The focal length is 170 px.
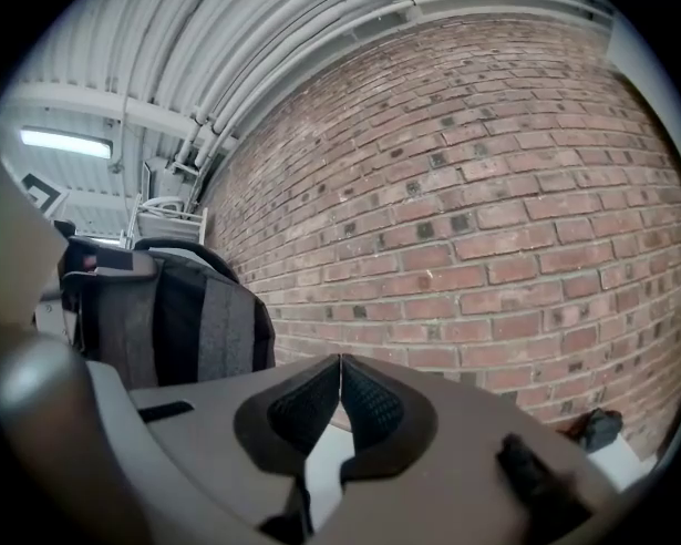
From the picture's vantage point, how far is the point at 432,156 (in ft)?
1.133

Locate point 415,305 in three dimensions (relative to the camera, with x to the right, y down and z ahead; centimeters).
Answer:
(17.4, 7.5, 36.3)

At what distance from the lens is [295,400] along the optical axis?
62 millimetres

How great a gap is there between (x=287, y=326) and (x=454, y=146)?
770mm

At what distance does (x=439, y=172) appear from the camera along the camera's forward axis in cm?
33.8

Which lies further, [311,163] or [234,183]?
[234,183]

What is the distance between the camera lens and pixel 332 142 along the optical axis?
530 mm

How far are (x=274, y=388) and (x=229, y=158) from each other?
193.4cm

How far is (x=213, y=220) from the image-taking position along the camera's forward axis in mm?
1270

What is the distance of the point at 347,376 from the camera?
0.094m

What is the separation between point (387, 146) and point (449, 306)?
462 millimetres

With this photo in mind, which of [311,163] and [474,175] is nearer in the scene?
[474,175]

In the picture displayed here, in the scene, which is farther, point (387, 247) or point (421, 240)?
point (387, 247)

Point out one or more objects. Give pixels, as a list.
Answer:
- backpack (182, 322)

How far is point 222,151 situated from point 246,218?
130.3 centimetres

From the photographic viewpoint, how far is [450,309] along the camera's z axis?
320mm

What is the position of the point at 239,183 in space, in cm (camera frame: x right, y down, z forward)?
(-69.6, -61.7, 98.0)

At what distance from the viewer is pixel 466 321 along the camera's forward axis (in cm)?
29.8
